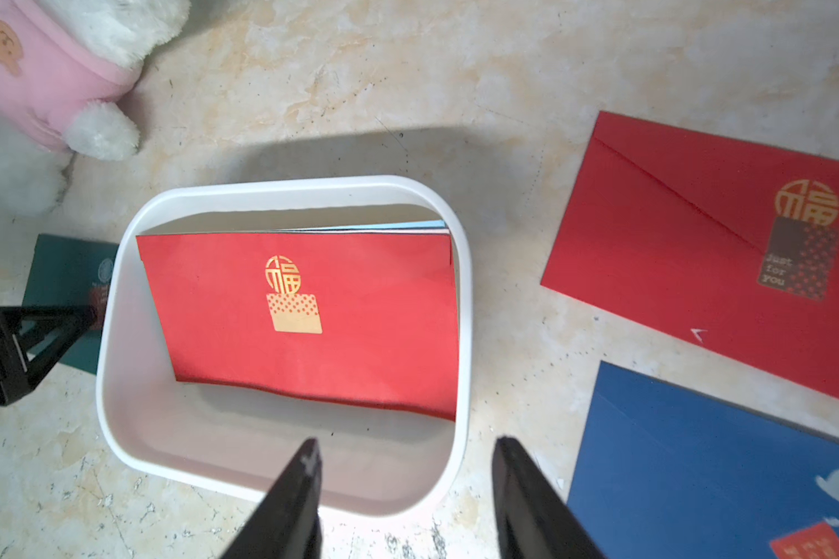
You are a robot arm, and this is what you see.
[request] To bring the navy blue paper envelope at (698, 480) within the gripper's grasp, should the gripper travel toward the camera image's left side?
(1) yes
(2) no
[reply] (2) no
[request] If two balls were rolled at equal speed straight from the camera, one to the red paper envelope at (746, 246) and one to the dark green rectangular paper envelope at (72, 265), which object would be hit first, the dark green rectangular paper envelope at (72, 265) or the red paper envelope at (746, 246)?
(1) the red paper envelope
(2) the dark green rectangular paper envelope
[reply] (1) the red paper envelope
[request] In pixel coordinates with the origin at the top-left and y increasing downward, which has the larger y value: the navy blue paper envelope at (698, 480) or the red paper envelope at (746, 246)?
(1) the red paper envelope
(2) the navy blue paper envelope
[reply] (2) the navy blue paper envelope
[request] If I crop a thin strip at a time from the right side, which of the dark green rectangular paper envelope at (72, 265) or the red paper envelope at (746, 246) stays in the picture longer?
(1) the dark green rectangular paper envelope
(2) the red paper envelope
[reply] (1) the dark green rectangular paper envelope
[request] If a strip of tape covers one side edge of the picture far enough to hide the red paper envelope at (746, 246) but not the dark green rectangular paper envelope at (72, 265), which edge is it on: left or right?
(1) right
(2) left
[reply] (1) right
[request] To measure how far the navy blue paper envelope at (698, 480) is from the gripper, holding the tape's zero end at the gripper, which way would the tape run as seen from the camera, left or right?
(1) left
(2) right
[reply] (2) right
